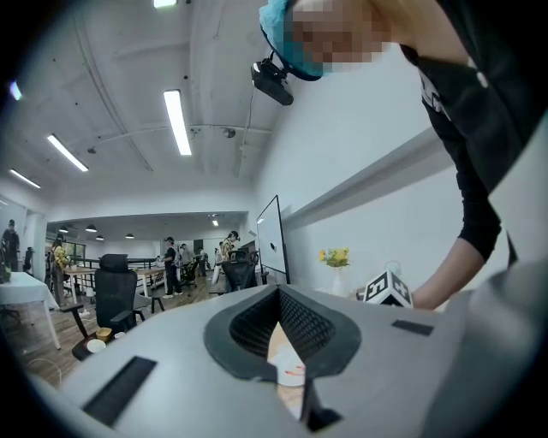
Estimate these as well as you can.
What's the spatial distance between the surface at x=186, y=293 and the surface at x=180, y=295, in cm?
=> Roughly 19.2 cm in a straight line.
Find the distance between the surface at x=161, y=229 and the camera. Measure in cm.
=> Somewhere near 410.0 cm.
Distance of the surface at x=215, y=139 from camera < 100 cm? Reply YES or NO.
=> NO.
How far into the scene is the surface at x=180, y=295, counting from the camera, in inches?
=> 107.4 in, roughly.
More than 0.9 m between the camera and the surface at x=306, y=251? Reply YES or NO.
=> YES.
